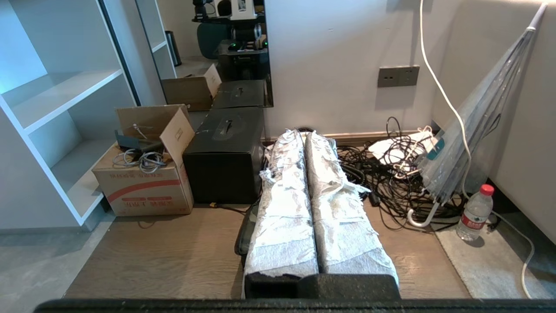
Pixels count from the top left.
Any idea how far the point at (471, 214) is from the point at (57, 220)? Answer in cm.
about 132.2 centimeters
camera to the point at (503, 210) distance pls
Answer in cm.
about 99.7 centimeters
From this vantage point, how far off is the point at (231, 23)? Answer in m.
about 2.069 meters
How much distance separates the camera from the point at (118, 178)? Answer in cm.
about 98.4 centimeters
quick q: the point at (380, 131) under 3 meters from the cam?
yes
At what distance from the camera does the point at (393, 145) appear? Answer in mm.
about 1256 millimeters
